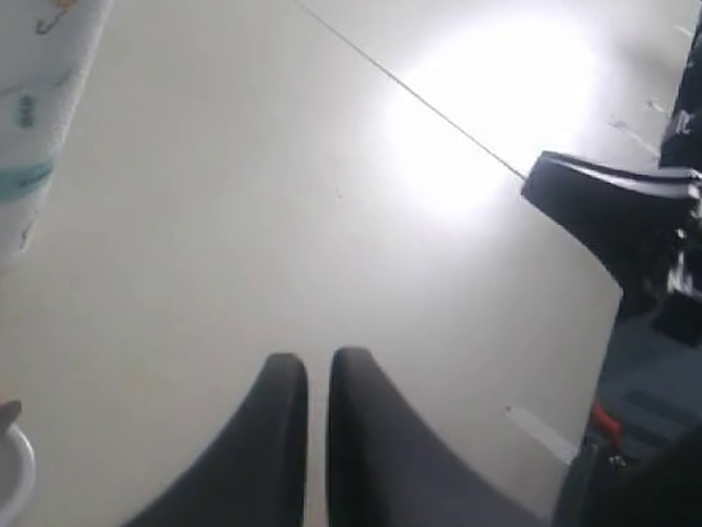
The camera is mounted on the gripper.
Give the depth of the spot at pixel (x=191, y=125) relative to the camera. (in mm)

565mm

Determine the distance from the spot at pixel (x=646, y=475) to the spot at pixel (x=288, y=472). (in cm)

40.3cm

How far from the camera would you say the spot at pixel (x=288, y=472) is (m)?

0.082m

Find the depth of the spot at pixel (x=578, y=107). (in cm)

95.4cm

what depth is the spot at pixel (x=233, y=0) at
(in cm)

72.7cm

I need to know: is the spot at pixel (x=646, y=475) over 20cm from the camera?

yes

